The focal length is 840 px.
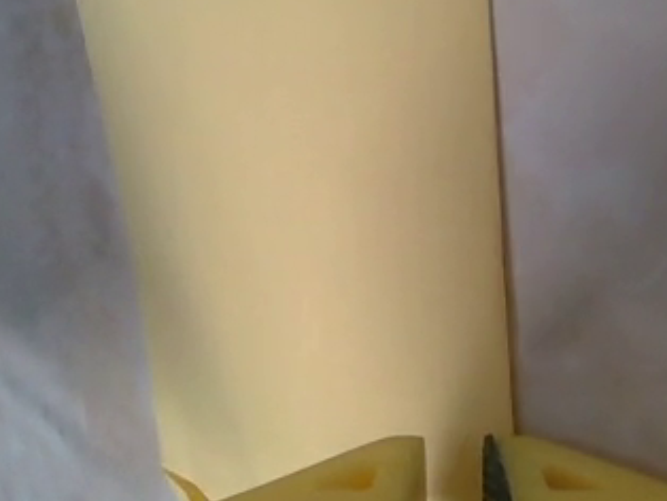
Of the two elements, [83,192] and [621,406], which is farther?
[83,192]

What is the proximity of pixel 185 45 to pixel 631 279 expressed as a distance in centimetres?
7.9

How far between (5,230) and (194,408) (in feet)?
0.337

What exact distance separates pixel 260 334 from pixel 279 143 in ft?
0.098

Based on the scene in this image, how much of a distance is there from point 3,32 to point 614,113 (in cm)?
16.9

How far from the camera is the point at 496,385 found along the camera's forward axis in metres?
0.096

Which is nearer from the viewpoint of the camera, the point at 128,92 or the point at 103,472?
the point at 128,92

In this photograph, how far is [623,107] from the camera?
75 millimetres

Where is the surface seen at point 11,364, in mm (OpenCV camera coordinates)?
(-86, 30, 246)

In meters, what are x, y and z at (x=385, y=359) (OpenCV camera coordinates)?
(0.007, 0.013, 0.105)

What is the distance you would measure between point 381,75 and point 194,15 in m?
0.042

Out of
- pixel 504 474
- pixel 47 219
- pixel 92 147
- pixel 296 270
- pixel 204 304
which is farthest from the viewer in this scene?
pixel 47 219

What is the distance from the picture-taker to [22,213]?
21.7 cm

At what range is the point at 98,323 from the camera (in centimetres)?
19.0

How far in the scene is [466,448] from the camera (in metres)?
0.100

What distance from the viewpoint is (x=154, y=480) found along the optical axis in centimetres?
18.3

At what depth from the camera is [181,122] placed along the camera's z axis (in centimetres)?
13.4

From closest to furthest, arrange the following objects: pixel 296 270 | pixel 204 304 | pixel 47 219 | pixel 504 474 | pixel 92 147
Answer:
pixel 504 474 → pixel 296 270 → pixel 204 304 → pixel 92 147 → pixel 47 219

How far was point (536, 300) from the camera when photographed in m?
0.089

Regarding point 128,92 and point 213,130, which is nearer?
point 213,130

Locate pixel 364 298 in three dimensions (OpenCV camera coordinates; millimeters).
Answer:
(4, 6, 105)

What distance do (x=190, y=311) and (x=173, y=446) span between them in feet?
0.121

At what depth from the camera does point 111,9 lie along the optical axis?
14.8 centimetres
